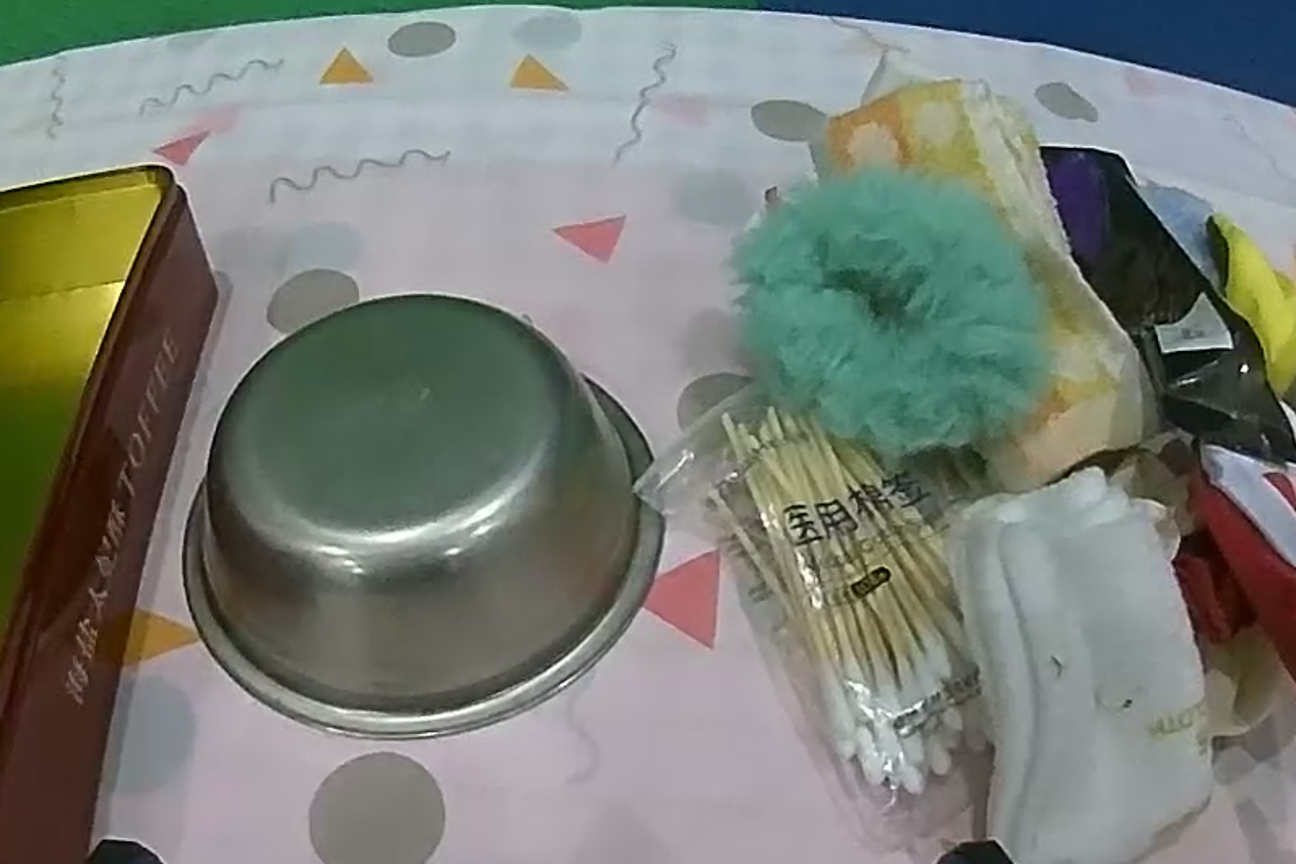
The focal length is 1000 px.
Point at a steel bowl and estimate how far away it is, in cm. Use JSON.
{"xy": [423, 530], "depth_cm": 21.7}
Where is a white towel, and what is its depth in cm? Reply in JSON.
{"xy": [1090, 669], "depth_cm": 18.8}
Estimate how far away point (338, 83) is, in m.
0.392
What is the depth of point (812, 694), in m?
0.233
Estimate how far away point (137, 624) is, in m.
0.254
